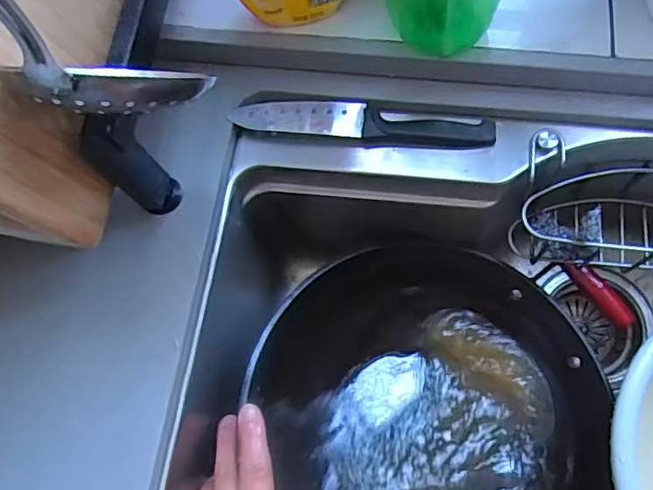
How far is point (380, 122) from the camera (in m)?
0.467
